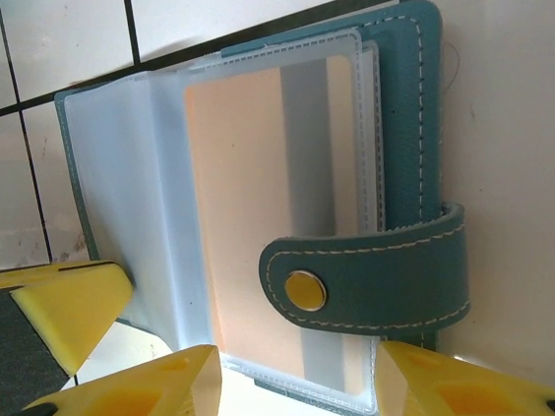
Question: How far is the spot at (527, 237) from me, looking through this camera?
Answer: 8.3 centimeters.

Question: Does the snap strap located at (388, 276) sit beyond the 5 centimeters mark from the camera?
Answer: Yes.

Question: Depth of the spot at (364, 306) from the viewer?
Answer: 7.7 centimeters.

